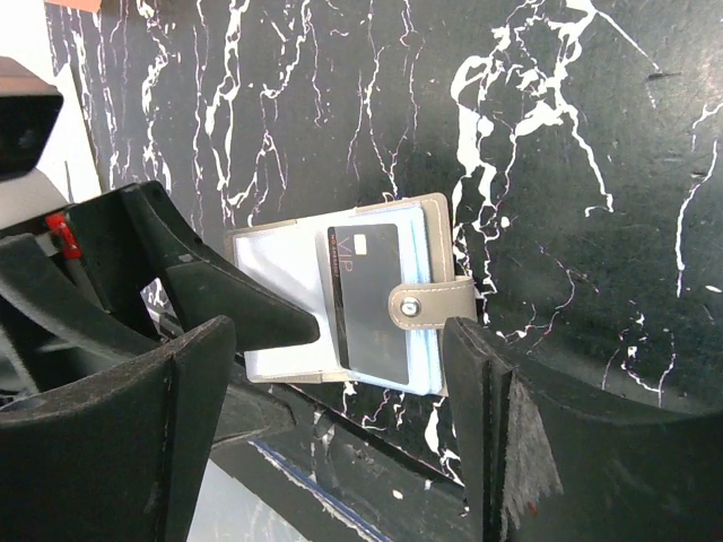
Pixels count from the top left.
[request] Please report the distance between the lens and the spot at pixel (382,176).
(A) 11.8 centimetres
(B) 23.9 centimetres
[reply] B
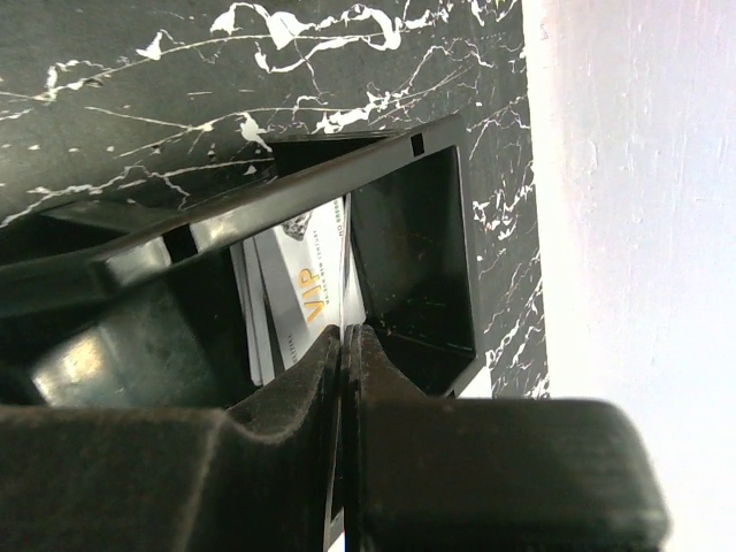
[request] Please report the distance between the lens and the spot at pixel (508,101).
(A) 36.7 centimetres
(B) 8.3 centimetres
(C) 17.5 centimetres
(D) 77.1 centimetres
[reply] A
